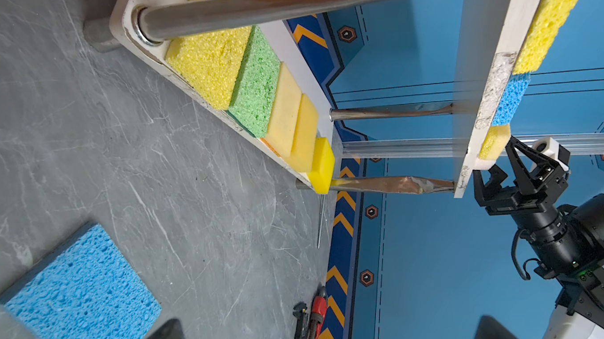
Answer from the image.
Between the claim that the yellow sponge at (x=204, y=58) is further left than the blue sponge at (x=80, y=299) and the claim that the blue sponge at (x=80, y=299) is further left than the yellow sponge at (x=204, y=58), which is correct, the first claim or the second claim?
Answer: the second claim
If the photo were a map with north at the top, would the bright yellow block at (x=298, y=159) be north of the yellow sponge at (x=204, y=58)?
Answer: no
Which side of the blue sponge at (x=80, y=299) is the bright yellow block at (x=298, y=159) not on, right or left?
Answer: left
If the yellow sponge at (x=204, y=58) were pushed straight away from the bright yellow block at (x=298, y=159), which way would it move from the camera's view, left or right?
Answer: left
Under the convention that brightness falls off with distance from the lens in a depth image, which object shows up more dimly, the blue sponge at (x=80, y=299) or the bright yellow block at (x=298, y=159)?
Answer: the bright yellow block
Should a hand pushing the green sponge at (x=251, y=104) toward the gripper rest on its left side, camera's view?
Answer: yes
